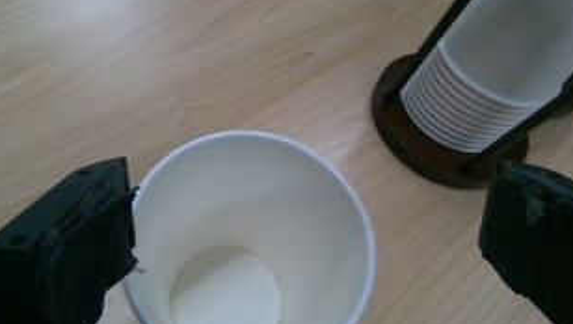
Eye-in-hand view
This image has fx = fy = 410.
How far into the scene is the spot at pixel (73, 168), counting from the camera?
21.2 cm

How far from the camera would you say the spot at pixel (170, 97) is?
25.0 cm

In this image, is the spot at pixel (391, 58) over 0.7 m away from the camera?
no

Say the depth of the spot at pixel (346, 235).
13.7 cm

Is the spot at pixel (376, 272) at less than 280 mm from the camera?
yes

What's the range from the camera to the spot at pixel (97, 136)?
22.5 cm

